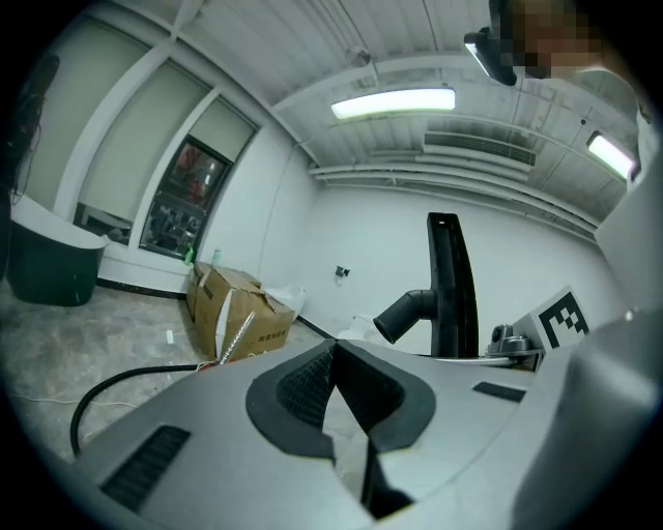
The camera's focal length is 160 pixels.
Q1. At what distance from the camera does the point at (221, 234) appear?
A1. In camera coordinates, the point at (221, 234) has a depth of 1.68 m.

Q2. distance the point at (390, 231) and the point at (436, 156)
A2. The point at (390, 231) and the point at (436, 156) sit about 1.12 m from each other.

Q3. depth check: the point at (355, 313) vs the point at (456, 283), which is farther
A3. Checking the point at (355, 313) against the point at (456, 283), the farther from the camera turns out to be the point at (355, 313).

